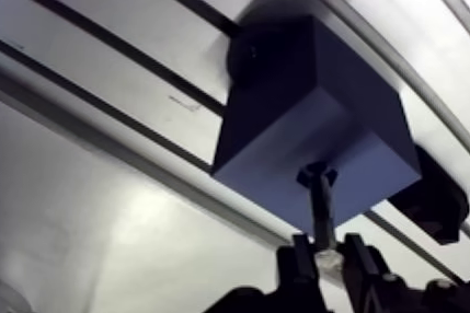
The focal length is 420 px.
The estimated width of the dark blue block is 109 mm.
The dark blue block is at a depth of 168 mm.
